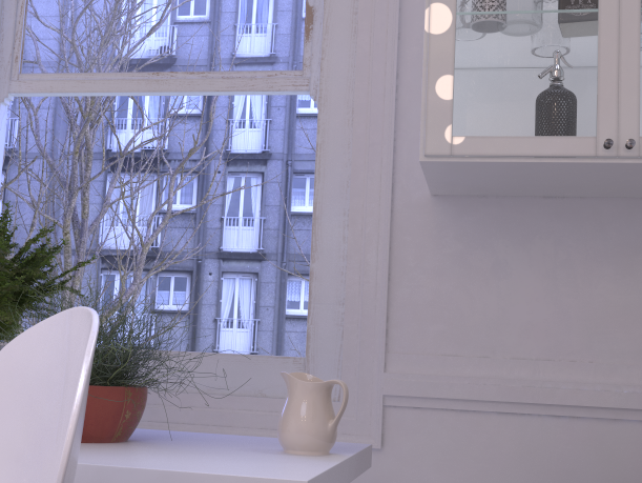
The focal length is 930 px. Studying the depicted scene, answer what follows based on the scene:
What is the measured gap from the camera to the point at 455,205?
2384 mm

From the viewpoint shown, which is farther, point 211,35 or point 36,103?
point 36,103

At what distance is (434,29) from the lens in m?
2.05

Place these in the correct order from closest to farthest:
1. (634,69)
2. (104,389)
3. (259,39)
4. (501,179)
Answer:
(104,389) → (634,69) → (501,179) → (259,39)

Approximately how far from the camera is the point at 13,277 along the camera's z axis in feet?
6.59

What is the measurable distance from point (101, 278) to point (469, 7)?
14.7 ft

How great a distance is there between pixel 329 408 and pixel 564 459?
0.78m

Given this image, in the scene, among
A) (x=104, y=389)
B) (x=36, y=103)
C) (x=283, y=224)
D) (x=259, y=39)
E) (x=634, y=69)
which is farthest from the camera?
(x=36, y=103)

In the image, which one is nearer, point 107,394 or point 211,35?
point 107,394

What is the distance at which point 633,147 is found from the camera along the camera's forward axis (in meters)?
1.94

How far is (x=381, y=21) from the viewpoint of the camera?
8.14 feet

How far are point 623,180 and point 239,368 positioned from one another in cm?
108

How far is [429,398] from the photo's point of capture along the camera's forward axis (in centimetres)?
231

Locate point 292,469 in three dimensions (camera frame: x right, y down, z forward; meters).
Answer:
(-0.05, 0.36, 1.47)

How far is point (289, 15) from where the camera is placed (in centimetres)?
270

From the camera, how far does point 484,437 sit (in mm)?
2291

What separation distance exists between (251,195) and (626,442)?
4.02m

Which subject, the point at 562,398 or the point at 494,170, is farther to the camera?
the point at 562,398

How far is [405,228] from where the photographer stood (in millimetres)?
2400

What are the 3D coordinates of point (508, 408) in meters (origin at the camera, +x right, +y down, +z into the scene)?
(0.46, 0.41, 2.28)

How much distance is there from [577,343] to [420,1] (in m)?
0.97

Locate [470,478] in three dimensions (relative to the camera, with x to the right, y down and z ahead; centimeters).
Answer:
(37, 58, 228)

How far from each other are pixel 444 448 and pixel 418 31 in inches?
42.5
